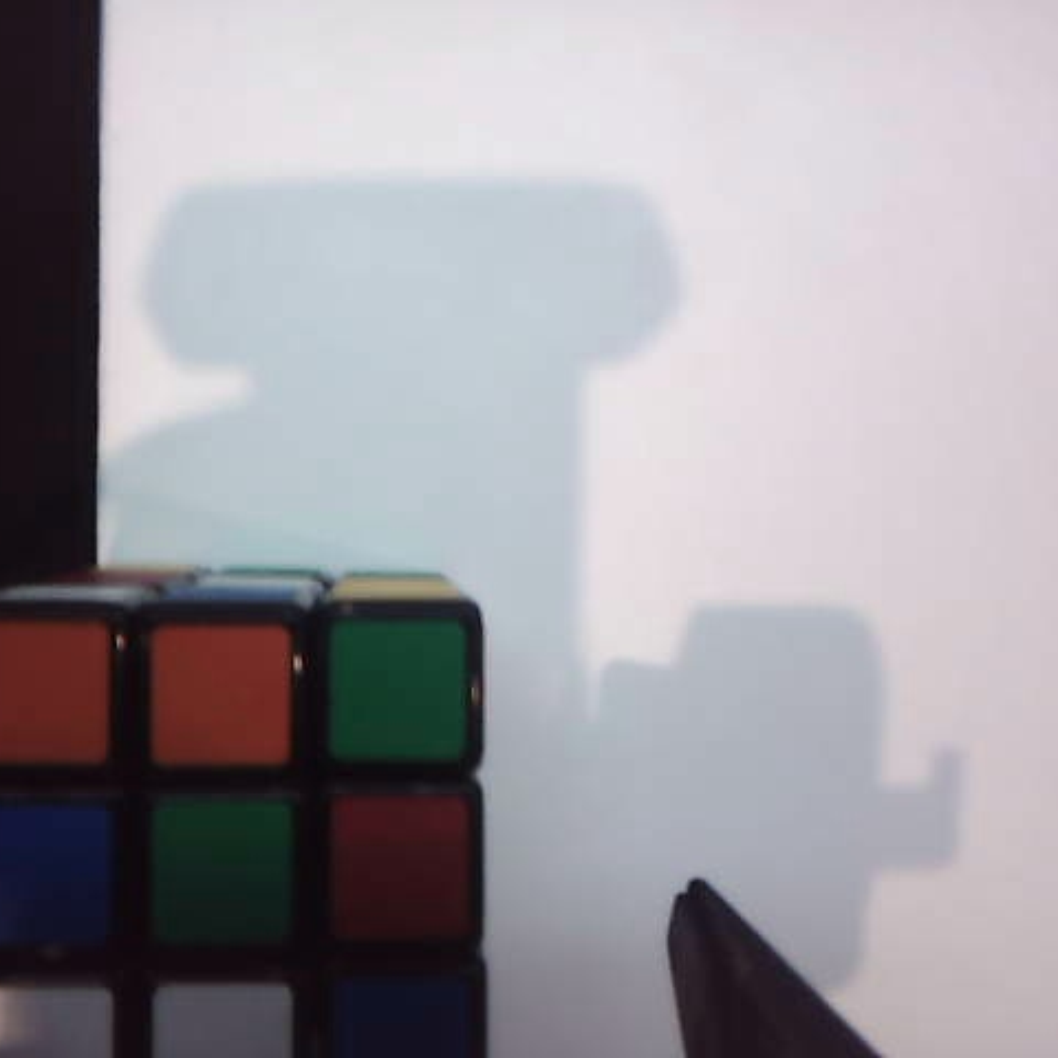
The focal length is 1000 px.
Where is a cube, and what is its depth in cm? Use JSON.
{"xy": [223, 847], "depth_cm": 10.8}
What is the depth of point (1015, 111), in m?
0.170
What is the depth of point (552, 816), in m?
0.170
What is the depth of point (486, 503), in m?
0.168
